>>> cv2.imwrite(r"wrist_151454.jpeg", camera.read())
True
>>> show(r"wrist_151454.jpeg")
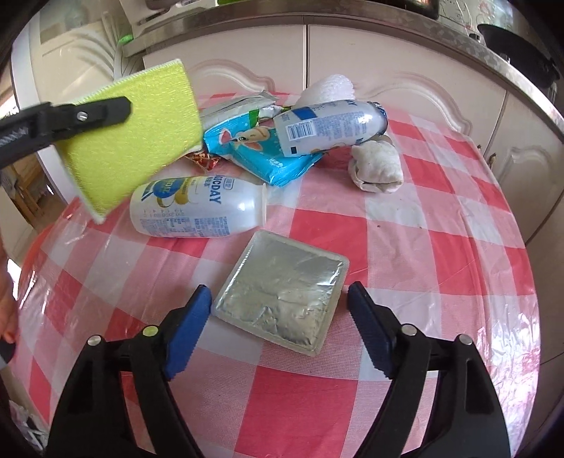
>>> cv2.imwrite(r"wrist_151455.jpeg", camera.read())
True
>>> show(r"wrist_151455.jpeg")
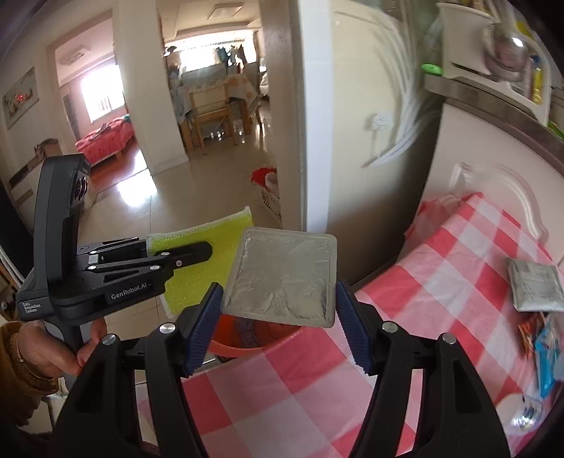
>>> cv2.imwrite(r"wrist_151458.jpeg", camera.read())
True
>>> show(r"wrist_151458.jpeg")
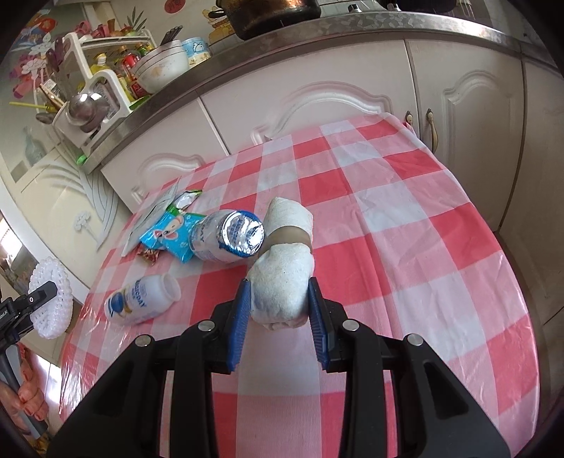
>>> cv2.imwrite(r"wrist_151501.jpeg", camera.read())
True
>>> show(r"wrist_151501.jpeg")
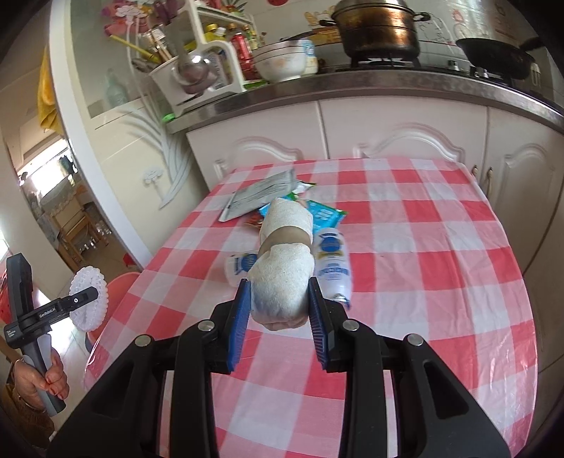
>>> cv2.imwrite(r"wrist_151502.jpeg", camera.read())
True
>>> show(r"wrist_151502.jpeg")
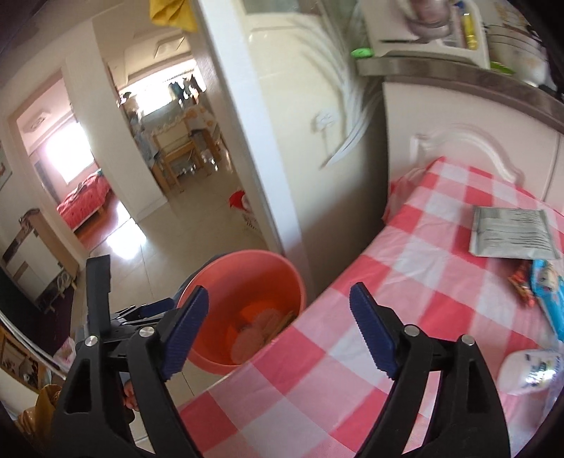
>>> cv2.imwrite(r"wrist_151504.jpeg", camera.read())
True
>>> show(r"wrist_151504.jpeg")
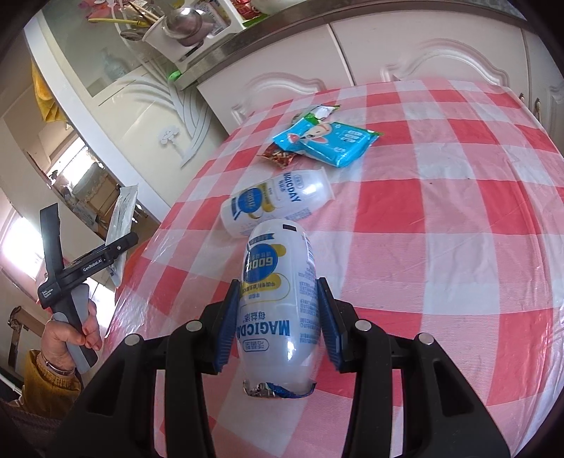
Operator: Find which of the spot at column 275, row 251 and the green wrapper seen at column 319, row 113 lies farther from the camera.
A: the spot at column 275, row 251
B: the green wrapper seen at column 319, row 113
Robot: B
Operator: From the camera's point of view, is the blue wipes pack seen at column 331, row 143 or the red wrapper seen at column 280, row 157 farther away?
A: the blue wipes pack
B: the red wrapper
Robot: B
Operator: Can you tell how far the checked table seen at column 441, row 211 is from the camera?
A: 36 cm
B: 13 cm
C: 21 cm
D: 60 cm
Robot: B
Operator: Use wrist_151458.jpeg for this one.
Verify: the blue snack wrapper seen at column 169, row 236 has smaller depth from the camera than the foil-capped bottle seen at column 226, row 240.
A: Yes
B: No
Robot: B
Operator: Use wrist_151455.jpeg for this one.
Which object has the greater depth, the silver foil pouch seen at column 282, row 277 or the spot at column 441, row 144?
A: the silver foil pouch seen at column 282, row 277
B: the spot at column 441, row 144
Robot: B
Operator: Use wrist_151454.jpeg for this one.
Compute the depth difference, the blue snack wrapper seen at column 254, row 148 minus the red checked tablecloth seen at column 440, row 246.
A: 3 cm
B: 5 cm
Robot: B
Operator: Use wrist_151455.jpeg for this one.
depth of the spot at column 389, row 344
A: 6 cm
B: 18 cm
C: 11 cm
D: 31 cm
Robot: A
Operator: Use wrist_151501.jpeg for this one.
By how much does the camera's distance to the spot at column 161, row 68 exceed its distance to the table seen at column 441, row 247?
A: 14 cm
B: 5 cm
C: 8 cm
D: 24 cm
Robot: A
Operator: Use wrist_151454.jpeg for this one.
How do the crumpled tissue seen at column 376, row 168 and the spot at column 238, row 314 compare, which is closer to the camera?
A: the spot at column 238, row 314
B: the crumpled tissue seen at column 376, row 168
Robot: A
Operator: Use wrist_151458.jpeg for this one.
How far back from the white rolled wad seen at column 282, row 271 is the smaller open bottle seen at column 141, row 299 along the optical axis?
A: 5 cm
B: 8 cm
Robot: A
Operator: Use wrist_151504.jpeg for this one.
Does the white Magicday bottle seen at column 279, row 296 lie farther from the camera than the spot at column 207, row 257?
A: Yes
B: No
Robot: B
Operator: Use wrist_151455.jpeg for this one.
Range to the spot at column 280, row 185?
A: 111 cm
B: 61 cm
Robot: B
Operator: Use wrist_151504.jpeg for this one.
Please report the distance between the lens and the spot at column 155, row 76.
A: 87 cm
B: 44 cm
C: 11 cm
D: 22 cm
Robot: B
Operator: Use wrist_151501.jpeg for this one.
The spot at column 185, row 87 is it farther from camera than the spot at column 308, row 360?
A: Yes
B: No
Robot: A
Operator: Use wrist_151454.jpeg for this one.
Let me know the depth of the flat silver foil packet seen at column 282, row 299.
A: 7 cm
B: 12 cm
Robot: B
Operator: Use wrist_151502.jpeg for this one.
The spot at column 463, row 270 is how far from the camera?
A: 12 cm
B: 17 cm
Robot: B
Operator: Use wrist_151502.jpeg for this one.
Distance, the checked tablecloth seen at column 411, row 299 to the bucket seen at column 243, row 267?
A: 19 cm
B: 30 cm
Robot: B
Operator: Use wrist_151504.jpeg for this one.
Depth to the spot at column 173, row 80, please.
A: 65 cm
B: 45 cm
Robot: B
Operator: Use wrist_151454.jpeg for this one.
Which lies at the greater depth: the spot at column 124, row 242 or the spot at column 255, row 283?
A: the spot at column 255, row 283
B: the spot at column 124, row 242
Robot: B
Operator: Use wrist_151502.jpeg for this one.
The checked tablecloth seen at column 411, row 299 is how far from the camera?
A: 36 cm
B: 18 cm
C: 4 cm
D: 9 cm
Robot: B
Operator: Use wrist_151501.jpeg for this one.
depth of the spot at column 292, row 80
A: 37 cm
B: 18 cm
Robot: A
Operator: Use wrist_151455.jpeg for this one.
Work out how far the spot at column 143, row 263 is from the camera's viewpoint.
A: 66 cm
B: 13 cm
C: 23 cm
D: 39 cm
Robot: B
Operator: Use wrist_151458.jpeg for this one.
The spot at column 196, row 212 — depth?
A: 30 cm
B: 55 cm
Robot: A
